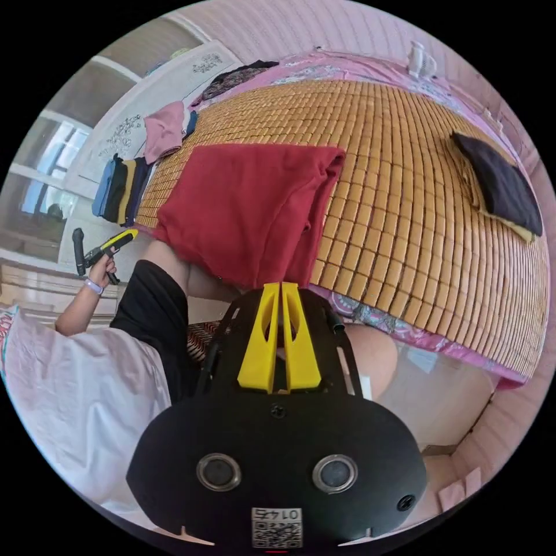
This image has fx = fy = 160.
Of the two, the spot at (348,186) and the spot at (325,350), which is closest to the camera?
the spot at (325,350)
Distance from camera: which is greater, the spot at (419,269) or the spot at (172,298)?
the spot at (172,298)
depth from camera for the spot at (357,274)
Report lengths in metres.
about 0.250 m
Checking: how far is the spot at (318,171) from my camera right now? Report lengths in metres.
about 0.246 m
